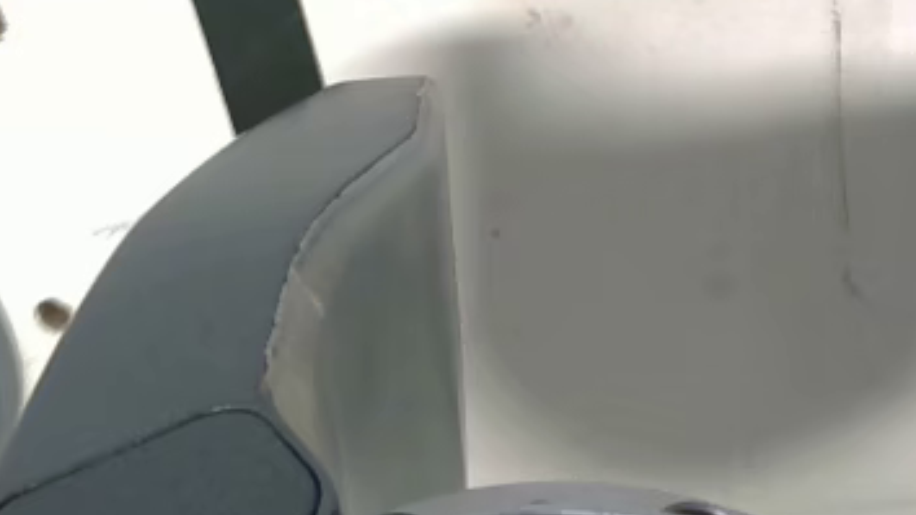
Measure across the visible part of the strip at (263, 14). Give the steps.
Actual size ≈ 2.0 cm
Opposite edges: (202, 31), (302, 4)
Size in pixels = √((302 - 202)² + (31 - 4)²) = 104 px
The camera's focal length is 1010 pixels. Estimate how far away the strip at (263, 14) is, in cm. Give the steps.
Depth = focal length × actual size / size in pixels = 1010 × 2.0 / 104 = 19.4 cm
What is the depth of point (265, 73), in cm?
18.9
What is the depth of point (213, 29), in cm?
18.6
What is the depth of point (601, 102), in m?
0.186
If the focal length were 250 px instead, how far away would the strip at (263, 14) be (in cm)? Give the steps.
Depth = focal length × actual size / size in pixels = 250 × 2.0 / 104 = 4.8 cm
